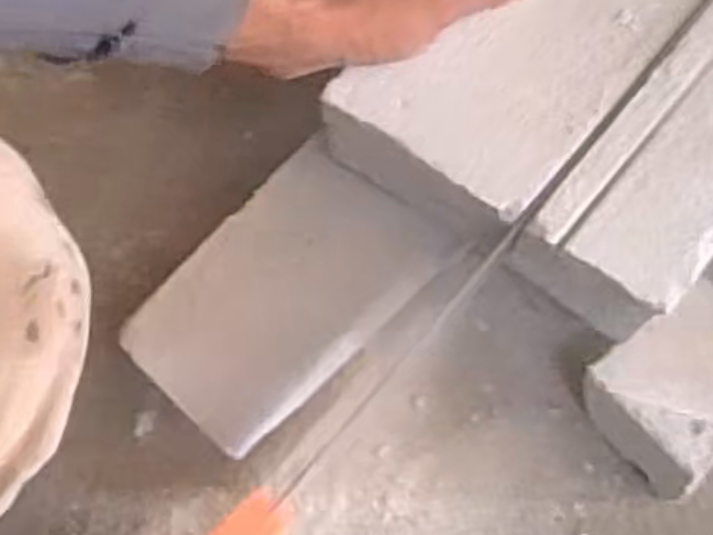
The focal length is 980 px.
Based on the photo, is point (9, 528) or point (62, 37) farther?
point (9, 528)

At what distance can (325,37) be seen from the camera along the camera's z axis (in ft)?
1.50

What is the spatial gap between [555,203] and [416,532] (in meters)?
0.24

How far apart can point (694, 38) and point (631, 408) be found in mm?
201

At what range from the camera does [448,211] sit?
1.889 feet

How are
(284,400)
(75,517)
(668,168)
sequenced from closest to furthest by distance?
(668,168), (284,400), (75,517)

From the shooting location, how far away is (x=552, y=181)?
1.563ft

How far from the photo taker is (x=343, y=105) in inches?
19.34

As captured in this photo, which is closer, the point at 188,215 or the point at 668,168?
the point at 668,168

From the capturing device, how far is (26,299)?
0.33 meters

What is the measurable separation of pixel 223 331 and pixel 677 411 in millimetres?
260

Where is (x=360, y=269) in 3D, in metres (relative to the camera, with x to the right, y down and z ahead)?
(0.002, 0.001, 0.578)

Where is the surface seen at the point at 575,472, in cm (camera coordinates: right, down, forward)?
(13.7, 12.8, 62.2)

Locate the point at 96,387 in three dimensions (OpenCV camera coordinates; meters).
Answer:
(-0.165, 0.076, 0.619)

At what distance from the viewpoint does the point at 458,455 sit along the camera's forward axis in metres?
0.62

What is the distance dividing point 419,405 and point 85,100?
0.970ft

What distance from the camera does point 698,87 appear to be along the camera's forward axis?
0.49m

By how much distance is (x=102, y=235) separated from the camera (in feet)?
2.10

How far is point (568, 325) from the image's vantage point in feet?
2.08

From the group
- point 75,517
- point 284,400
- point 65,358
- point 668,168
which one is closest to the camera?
point 65,358

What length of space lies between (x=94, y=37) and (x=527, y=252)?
0.822ft

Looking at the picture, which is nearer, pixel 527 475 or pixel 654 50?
pixel 654 50

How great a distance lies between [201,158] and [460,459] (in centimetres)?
26.0
